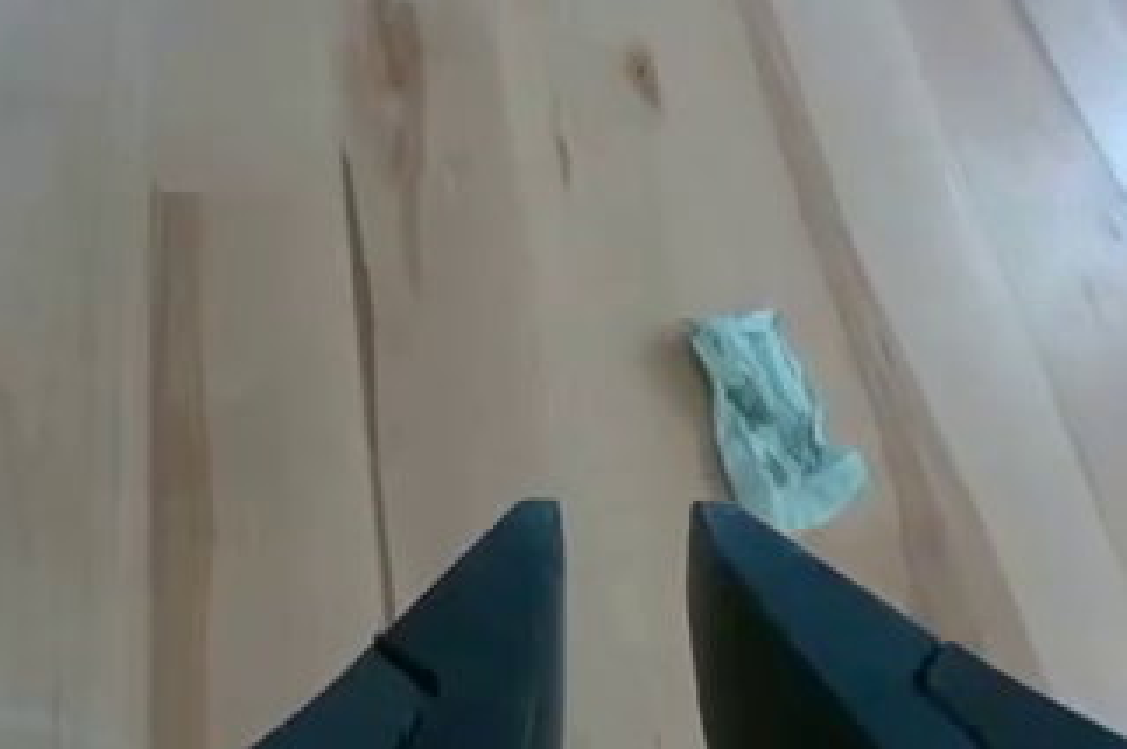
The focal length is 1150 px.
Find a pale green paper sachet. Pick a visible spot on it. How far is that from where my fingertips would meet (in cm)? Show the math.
Where the fingertips would meet: at (650, 565), depth ≈ 10.9 cm
Pale green paper sachet: at (796, 477), depth ≈ 25.4 cm
Forward = object depth - fingertip depth = 25.4 - 10.9 = 14.5 cm
Right of the fingertips ≈ 4.6 cm
Down from the fingertips ≈ 0.5 cm
Distance = sqrt(forward^2 + right^2 + down^2) = sqrt(14.5^2 + 4.6^2 + 0.5^2) = 15.2 cm
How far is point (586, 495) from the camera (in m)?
0.245
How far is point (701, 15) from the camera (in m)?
0.328
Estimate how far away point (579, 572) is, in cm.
23.6
